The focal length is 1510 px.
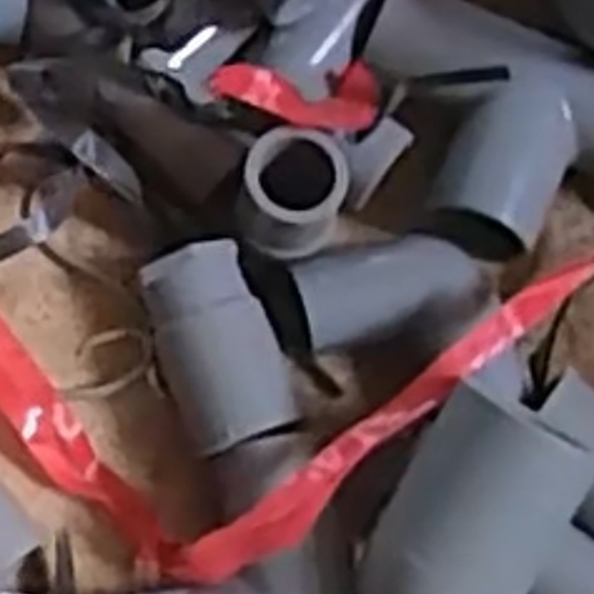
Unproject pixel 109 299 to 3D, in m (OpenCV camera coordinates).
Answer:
(-0.056, 0.001, 0.452)

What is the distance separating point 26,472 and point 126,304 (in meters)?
0.058

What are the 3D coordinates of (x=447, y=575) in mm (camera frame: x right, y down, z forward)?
(38, 71, 398)

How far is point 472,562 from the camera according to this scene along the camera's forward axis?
1.304 ft

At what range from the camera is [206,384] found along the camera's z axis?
42.1cm

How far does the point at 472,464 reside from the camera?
1.296 feet

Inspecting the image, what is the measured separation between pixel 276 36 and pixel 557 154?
91mm

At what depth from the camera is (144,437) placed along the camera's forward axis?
0.446 metres

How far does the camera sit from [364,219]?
46.7 centimetres

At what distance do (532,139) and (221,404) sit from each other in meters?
0.125

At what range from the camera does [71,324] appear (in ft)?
1.481

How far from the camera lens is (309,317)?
0.435 m

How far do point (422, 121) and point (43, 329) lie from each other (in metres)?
0.130

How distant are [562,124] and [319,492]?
139 millimetres

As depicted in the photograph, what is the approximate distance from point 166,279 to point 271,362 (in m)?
0.038

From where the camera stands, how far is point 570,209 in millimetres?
471

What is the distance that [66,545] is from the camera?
432mm

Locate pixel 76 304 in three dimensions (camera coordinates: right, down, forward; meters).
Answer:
(-0.066, 0.002, 0.452)
